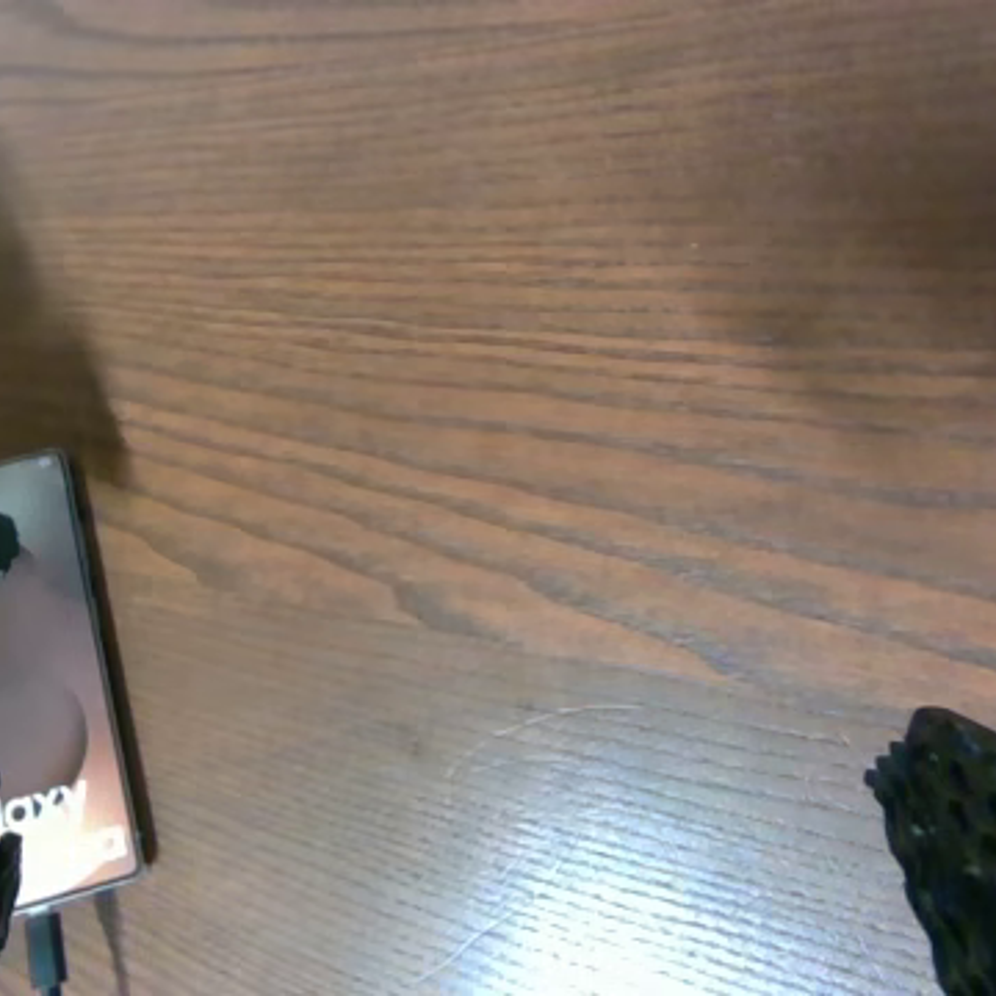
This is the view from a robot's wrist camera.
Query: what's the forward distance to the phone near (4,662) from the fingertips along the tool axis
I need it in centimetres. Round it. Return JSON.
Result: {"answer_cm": 21}
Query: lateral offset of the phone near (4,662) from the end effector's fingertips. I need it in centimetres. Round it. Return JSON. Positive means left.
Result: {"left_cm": 16}
